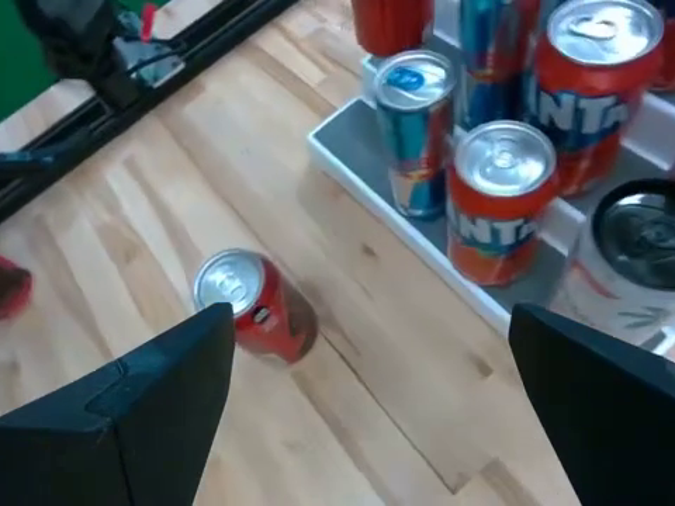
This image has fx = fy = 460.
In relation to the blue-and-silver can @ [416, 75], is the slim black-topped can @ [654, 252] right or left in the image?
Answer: Right
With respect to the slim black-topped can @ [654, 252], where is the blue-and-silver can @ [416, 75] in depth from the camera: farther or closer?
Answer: Farther
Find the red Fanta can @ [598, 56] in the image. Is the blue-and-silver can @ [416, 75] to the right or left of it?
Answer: Left
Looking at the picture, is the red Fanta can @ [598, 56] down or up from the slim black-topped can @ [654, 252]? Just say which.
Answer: Up
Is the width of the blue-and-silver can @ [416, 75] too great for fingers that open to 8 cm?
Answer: No
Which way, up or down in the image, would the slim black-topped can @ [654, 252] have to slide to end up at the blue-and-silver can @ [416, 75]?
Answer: Up
